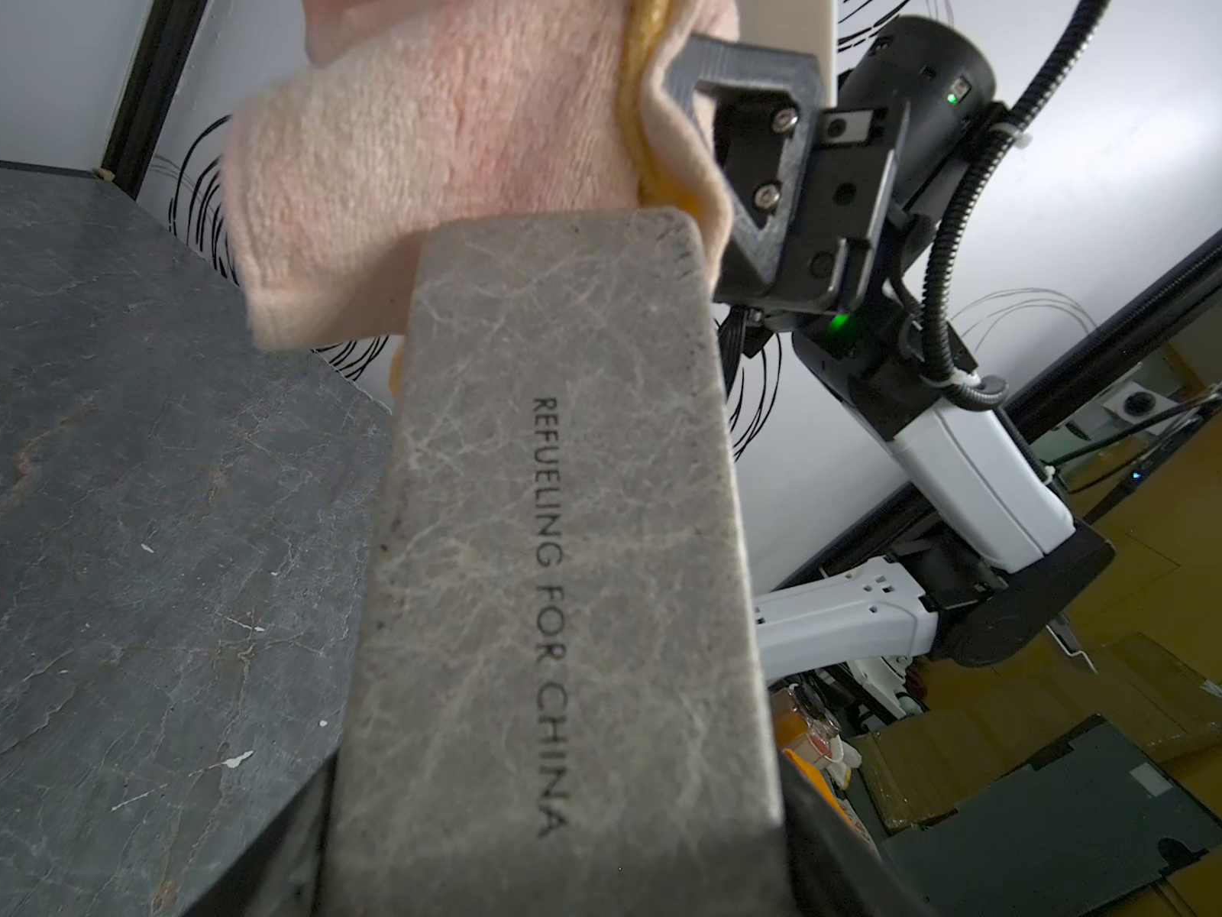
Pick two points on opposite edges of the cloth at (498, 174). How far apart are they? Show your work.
Physical span ≈ 11.2 cm
Opposite edges: (224, 174), (719, 174)
Span in pixels = 719 - 224 = 495 px
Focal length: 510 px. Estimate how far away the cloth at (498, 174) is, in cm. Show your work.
Distance from the camera = focal length * physical span / span in pixels = 510 * 11.2 / 495 = 11.5 cm
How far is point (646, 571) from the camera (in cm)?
8.9
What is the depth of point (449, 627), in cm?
8.6
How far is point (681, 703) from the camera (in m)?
0.080
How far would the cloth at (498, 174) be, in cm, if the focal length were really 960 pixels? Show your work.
Distance from the camera = focal length * physical span / span in pixels = 960 * 11.2 / 495 = 21.7 cm
